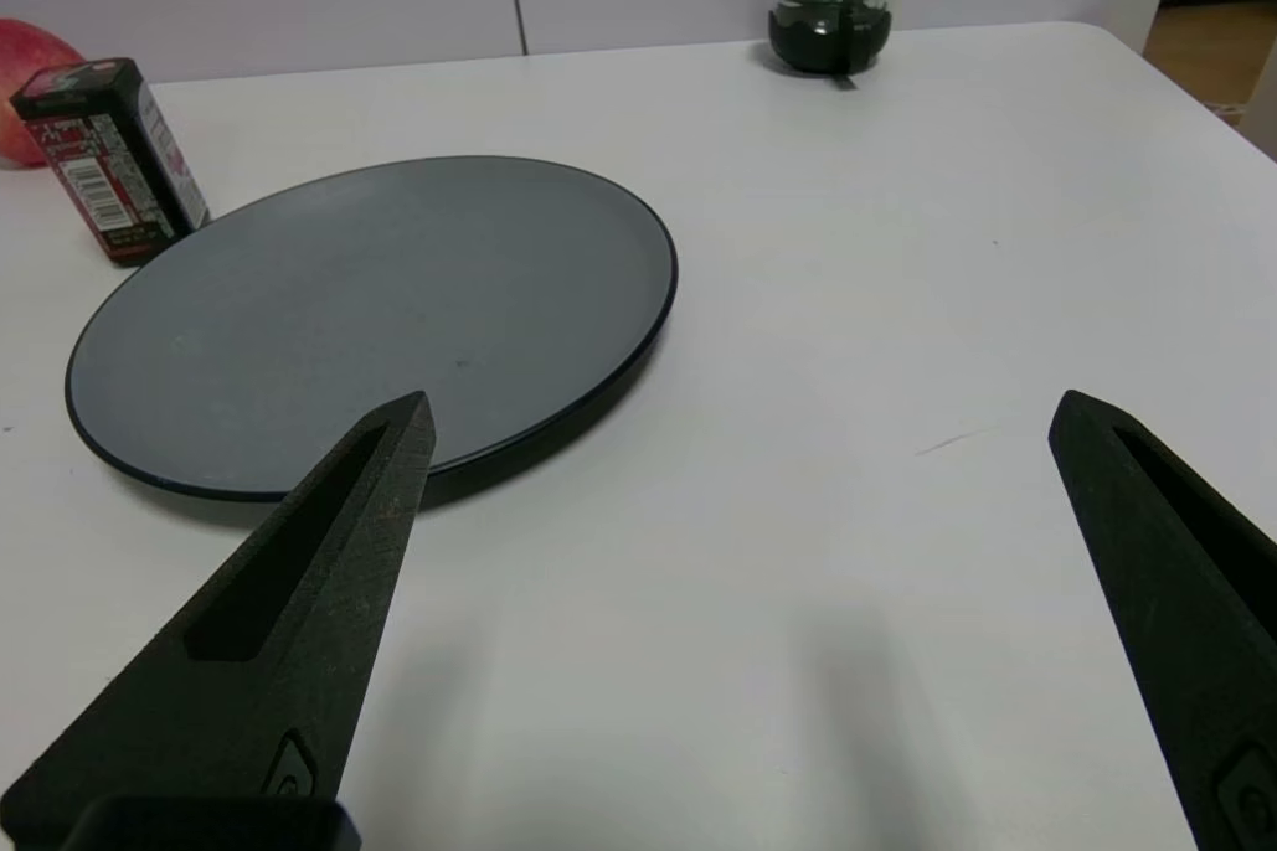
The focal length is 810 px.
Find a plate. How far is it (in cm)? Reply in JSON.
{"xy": [367, 311], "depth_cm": 33.9}
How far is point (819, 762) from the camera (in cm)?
20.1
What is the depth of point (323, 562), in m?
0.097
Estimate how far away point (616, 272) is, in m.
0.329
